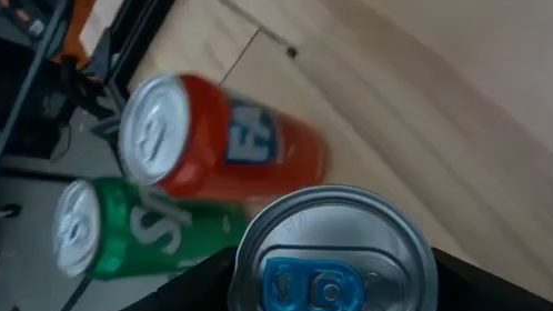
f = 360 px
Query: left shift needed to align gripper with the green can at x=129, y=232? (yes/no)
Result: yes
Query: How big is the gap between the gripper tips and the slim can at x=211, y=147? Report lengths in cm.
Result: The distance from the fingertips to the slim can at x=211, y=147 is 8.9 cm.
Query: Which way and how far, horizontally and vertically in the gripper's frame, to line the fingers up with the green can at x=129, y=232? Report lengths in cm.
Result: In the tool frame, pointing the fingers straight at the green can at x=129, y=232 calls for a shift of 10.8 cm left and 3.1 cm down.
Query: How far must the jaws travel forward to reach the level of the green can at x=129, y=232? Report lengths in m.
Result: In the pointing direction, the distance still to close between the jaws and the green can at x=129, y=232 is 0.089 m.
